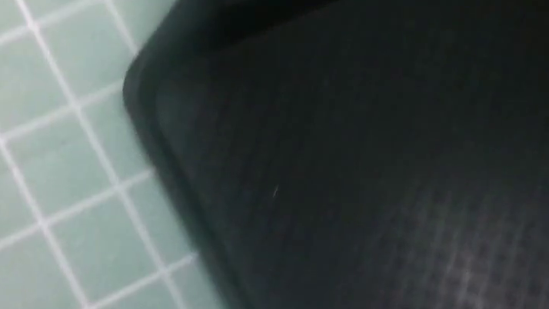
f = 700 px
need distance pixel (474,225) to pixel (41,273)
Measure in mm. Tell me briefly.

Estimated: 218 mm.

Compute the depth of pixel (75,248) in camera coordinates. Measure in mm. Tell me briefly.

354 mm or so.

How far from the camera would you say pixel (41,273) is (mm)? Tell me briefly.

Estimated at 352 mm.

